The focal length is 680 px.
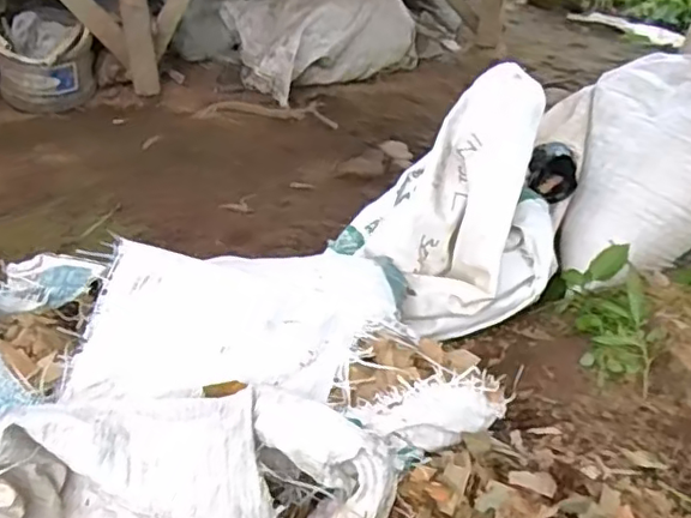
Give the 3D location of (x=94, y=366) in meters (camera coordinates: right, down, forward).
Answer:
(-0.274, 0.117, 0.720)

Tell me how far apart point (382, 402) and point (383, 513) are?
0.129 metres

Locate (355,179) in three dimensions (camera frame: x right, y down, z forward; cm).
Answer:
(2.0, -17.5, 153.8)

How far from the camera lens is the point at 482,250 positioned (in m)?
1.037

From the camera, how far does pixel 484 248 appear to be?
1036 millimetres

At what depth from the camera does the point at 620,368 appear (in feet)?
3.233

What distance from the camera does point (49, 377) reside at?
70.6cm

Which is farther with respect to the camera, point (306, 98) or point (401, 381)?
point (306, 98)

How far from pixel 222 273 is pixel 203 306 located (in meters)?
0.050

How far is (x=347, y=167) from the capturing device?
1564 mm

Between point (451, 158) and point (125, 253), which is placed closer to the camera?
point (125, 253)

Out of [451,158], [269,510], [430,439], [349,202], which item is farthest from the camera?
[349,202]

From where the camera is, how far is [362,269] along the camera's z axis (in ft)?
3.140

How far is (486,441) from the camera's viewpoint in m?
0.775

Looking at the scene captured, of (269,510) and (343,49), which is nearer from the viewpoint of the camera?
(269,510)

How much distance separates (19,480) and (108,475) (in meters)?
0.099

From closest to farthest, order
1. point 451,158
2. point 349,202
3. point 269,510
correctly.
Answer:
point 269,510 < point 451,158 < point 349,202

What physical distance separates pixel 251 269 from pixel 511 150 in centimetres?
46.6

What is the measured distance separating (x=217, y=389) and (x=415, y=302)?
40.9 cm

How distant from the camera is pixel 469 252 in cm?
105.7

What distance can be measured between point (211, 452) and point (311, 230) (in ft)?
2.726

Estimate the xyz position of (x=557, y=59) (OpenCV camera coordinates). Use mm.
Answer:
(631, -596, 2158)

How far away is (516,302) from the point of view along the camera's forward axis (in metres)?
1.053
